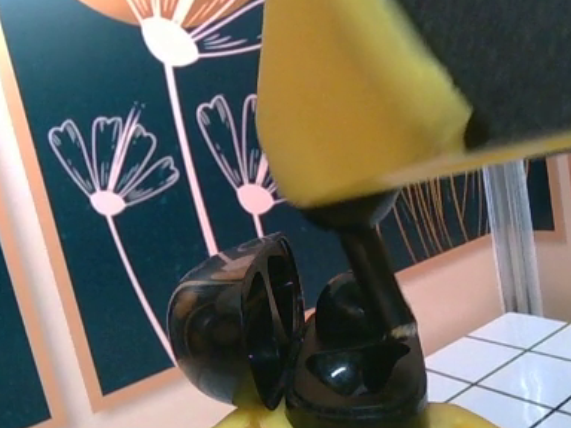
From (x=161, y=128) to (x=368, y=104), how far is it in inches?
20.39

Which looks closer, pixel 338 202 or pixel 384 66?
pixel 384 66

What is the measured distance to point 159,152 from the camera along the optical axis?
557mm

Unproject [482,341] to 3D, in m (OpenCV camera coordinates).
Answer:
(0.254, 0.164, 0.734)

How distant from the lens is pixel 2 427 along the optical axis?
0.486 m

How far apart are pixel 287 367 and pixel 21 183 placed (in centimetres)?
46.0

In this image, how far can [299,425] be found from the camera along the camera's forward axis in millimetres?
79

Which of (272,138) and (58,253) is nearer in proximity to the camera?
(272,138)

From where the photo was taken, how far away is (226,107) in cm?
59.4

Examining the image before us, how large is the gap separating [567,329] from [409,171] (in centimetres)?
75.0

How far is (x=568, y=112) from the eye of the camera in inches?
1.79

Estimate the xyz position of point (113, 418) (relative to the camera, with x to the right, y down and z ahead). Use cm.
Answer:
(-15.2, 18.3, 53.4)

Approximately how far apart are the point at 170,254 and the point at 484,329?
444 mm

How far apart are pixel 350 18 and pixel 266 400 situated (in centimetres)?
5.2

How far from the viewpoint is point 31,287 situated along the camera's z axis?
499 mm

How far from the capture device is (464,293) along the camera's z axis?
79.1 cm

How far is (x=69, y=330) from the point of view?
51.4 cm

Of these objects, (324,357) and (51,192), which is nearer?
(324,357)

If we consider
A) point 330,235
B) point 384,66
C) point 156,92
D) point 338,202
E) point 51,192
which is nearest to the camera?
point 384,66

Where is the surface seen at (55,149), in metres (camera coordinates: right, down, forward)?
(-0.190, -0.054, 0.508)

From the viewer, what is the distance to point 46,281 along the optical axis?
0.505 meters

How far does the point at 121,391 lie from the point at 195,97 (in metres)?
0.281

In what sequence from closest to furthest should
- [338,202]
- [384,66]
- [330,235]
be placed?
[384,66] < [338,202] < [330,235]
